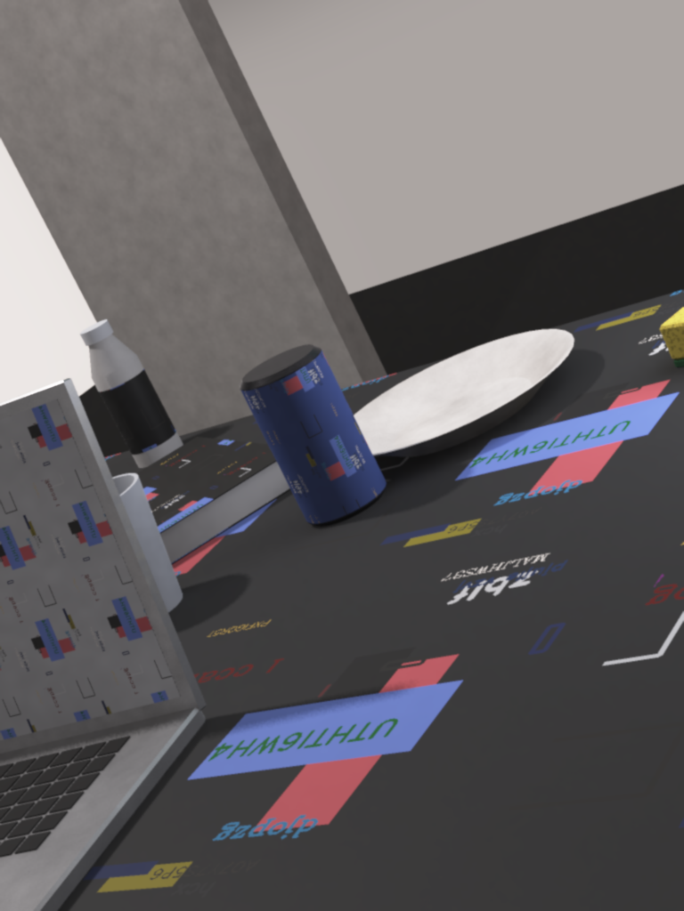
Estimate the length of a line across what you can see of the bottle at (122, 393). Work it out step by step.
Real span ≈ 4.8 cm
Endpoints: (105, 403), (149, 380)
Apparent span = √((149 − 105)² + (403 − 380)²) = 50 px
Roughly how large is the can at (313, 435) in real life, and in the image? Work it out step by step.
Real span ≈ 13.2 cm
Endpoints: (274, 356), (354, 516)
Apparent span = √((354 − 274)² + (516 − 356)²) = 179 px
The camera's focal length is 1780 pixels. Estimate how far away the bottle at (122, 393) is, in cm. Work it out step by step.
Depth = focal length × real span ÷ apparent span = 1780 × 4.8 ÷ 50 = 170.9 cm
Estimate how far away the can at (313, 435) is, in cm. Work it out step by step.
Depth = focal length × real span ÷ apparent span = 1780 × 13.2 ÷ 179 = 131.3 cm
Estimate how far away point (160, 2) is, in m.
4.258
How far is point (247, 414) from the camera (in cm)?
473.2
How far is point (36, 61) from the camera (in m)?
4.518
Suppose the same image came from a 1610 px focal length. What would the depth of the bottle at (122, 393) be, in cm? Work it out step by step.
Depth = focal length × real span ÷ apparent span = 1610 × 4.8 ÷ 50 = 154.6 cm
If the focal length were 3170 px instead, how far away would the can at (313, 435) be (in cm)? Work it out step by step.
Depth = focal length × real span ÷ apparent span = 3170 × 13.2 ÷ 179 = 233.8 cm
